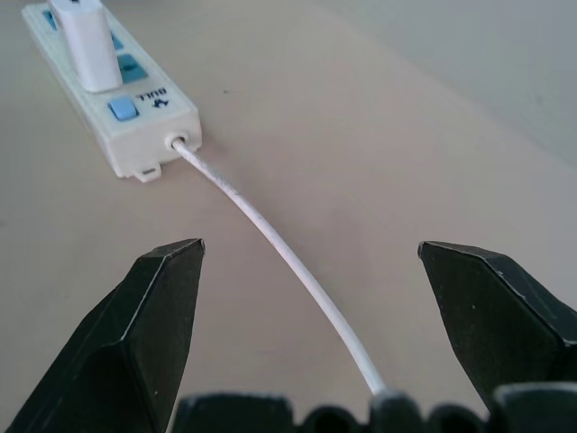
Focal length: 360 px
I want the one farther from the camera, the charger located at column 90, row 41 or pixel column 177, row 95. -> pixel column 177, row 95
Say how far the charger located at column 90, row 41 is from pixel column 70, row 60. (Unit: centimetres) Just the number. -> 5.6
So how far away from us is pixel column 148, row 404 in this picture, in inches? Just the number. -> 2.5
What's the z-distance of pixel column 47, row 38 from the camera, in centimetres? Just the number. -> 25.7
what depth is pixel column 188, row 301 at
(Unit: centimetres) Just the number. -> 9.1
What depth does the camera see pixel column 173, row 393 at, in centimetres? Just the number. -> 7.8
